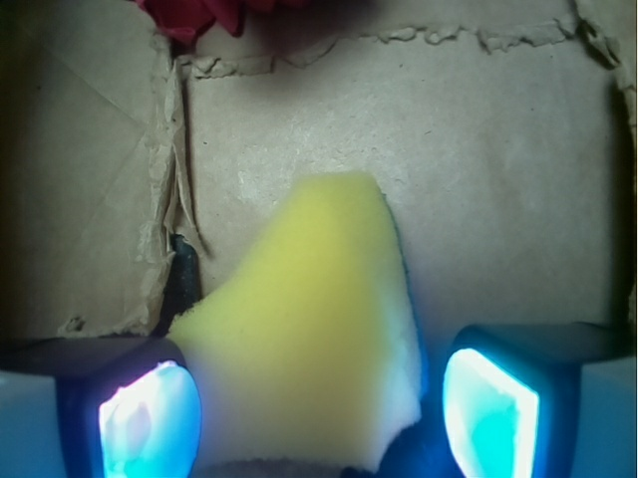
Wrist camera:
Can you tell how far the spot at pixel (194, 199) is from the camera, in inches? 3.4 in
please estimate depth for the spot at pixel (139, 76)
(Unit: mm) 89 mm
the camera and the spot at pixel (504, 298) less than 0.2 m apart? Yes
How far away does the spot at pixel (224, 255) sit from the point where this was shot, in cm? 8.6 cm
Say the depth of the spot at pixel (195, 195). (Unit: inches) 3.4 in
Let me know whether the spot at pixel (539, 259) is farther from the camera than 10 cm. No
